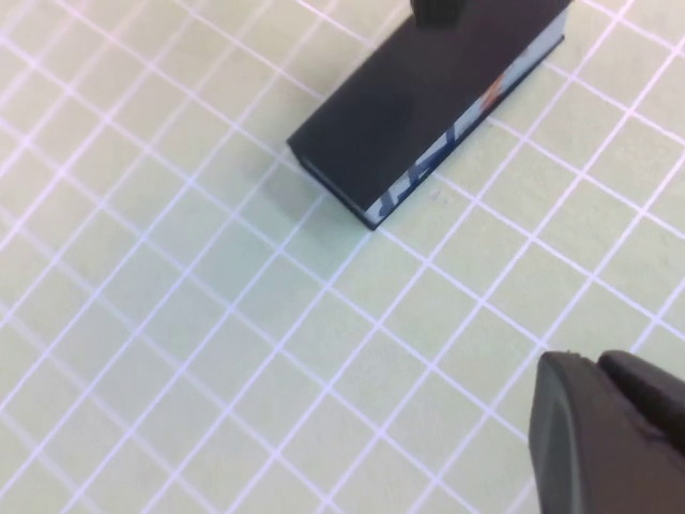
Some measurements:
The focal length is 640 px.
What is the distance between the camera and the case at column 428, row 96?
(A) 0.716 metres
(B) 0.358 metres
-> (B) 0.358 metres
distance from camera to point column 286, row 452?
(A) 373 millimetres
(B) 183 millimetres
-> (A) 373 millimetres
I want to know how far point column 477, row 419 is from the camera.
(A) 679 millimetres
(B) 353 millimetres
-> (B) 353 millimetres
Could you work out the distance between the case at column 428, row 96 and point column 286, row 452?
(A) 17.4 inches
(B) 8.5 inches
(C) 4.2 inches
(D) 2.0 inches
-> (B) 8.5 inches
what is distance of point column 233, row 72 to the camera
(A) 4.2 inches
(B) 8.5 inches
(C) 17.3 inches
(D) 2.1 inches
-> (C) 17.3 inches
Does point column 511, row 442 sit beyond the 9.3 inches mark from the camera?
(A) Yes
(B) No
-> (A) Yes
